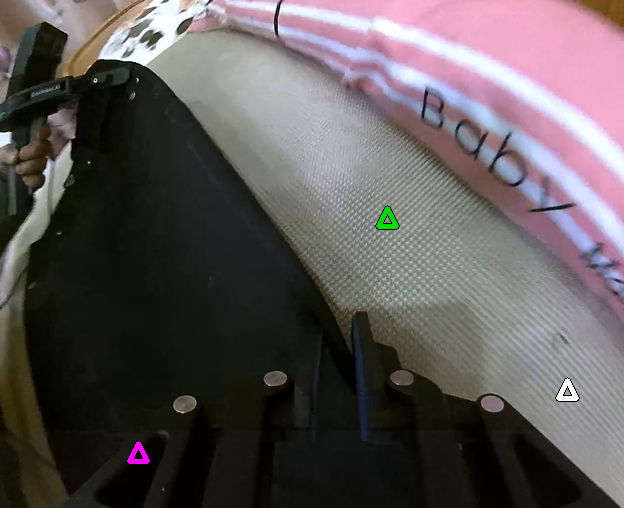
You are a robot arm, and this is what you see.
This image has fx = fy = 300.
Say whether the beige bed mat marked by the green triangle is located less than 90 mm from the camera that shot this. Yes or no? No.
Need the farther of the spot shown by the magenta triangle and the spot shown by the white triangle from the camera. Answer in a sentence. Of the pair the spot shown by the magenta triangle and the spot shown by the white triangle, the one farther out is the spot shown by the white triangle.
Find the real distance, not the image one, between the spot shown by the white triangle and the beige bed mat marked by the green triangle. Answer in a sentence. The real-world distance between the spot shown by the white triangle and the beige bed mat marked by the green triangle is approximately 151 mm.
